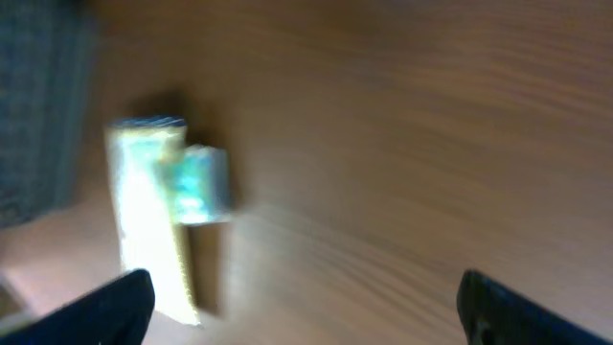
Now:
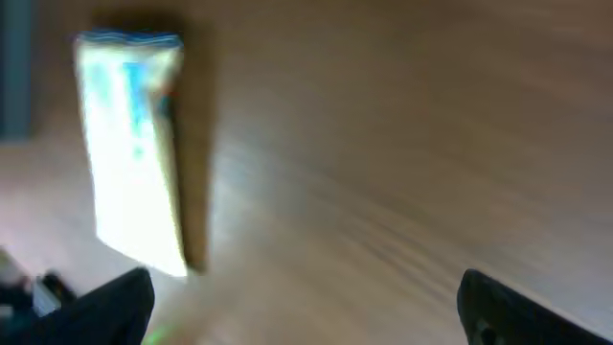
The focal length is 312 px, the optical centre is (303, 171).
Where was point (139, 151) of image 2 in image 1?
[158, 211]
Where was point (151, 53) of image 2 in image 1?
[165, 132]
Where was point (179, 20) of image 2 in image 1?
[188, 103]
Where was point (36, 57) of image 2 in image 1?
[75, 140]
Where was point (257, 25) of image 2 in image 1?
[248, 103]
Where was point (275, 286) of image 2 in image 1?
[279, 323]
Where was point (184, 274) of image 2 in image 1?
[199, 321]
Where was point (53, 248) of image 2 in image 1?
hidden
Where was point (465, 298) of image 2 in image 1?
on the gripper
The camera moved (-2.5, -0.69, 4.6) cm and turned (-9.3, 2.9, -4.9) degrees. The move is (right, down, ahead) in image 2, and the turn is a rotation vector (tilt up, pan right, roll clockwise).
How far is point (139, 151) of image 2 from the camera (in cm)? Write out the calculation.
In image 1: (158, 211)
Lens distortion: small
Without the rotation = (158, 211) rotated by (9.3, -2.9, 4.9) degrees = (138, 147)
Parallax in y = 147 - 151 = -4 px, too small to triangulate
Depth by eye ≈ 27.2 cm
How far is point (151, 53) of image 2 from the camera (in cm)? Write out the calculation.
In image 1: (165, 132)
Lens distortion: small
Without the rotation = (165, 132) rotated by (9.3, -2.9, 4.9) degrees = (146, 64)
Parallax in y = 64 - 53 = 11 px
Pixels from centre = 64 - 171 = -107 px
Depth = (focal length · move down - pixels from centre · move ahead) / parallax = (312 · (-0.69) - (-107) · 4.6) / 11 = (-215.28 - (-492.2)) / 11 = 276.92 / 11 = 25.2 cm
